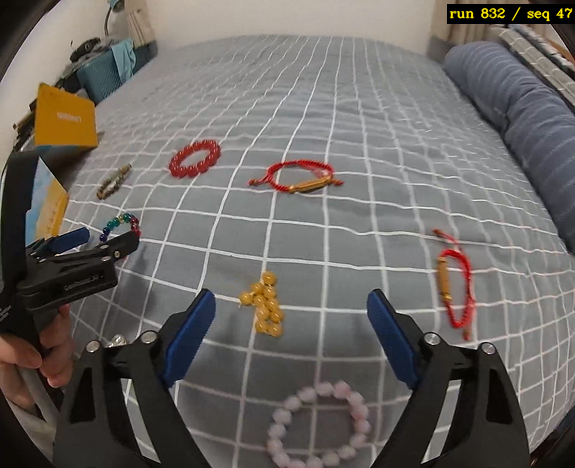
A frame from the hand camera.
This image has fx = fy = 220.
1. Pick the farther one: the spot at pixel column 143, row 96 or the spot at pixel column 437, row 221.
the spot at pixel column 143, row 96
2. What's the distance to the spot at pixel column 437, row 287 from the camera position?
~6 in
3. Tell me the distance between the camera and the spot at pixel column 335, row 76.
~19 in
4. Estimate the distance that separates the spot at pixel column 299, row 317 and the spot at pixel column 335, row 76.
~24 in
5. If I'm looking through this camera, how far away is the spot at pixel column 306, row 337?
~6 in
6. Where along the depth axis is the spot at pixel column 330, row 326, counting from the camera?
~6 in
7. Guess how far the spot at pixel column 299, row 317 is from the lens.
~6 in
